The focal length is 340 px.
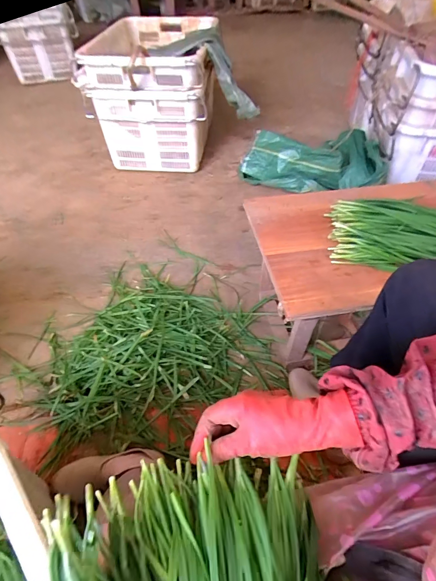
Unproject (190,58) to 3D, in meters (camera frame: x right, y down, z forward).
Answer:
(-0.088, -0.757, 1.100)

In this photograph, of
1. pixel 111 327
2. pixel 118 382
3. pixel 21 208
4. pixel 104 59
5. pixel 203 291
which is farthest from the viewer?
pixel 21 208

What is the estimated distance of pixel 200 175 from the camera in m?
1.437

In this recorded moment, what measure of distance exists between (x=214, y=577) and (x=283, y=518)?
0.084 metres

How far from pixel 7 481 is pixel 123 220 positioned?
972 millimetres

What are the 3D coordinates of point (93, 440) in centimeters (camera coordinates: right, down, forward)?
(-27.2, 32.7, 73.4)

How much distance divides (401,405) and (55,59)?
2.613 metres

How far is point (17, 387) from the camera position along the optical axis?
83.4 centimetres

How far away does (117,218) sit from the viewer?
126.2 centimetres

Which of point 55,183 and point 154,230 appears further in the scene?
point 55,183

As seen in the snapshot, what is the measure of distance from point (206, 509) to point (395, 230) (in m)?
0.635

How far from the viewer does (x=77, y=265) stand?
111.9 centimetres

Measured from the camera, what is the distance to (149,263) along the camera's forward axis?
113.3 centimetres

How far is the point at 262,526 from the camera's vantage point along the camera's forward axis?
0.304 meters

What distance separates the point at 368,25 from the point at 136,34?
0.972m

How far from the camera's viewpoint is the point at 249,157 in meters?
1.340

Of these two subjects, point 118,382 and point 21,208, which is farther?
point 21,208

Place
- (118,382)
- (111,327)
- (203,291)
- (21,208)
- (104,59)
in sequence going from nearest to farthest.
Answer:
1. (118,382)
2. (111,327)
3. (203,291)
4. (104,59)
5. (21,208)

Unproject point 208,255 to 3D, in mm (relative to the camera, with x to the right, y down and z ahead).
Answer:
(-34, -120, 1162)

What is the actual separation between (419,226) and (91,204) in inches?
44.67

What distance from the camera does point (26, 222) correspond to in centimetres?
127.3

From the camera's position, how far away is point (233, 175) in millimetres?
1471

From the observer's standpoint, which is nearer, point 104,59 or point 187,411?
point 187,411
